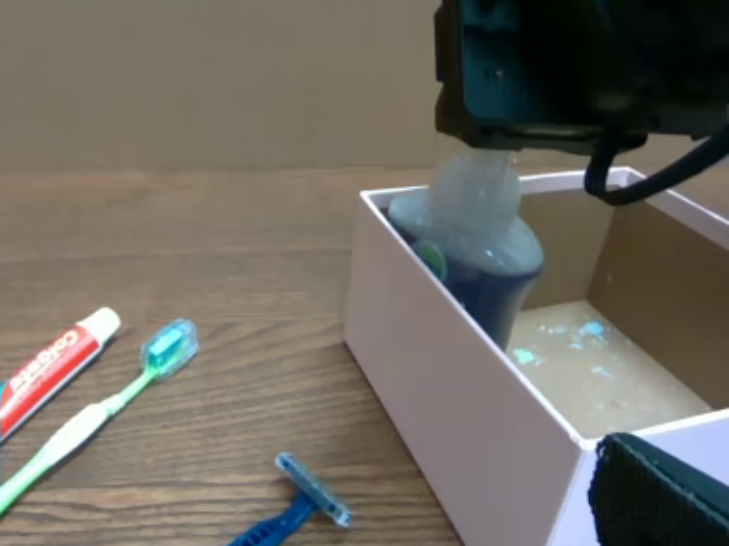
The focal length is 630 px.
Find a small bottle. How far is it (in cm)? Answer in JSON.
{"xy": [454, 220], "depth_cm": 28.5}
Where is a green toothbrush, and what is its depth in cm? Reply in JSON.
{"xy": [168, 348], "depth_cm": 35.1}
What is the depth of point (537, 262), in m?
0.286
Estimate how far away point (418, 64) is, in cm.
58.6
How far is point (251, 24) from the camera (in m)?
0.551
